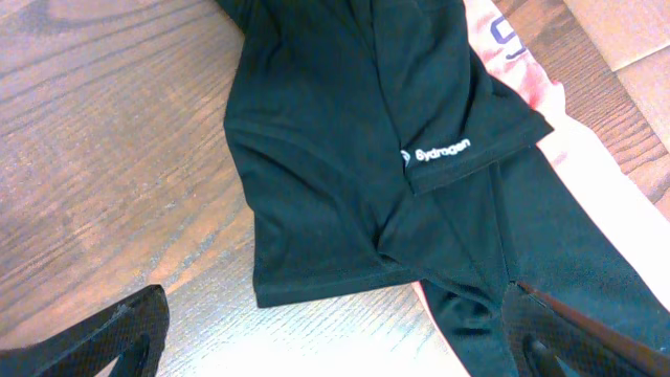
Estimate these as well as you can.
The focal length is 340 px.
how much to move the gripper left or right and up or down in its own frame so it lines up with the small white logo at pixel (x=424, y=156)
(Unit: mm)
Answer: 81 right, 29 down
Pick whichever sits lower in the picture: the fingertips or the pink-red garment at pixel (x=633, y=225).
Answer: the fingertips
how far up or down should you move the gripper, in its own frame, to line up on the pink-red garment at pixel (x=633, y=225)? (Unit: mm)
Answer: 102 down
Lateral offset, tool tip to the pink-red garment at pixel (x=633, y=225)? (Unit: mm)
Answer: 298 right
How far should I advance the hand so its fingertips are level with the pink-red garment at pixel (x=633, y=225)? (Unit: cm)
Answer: 21.8
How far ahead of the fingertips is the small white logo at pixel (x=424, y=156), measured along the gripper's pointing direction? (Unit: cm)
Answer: 21.4
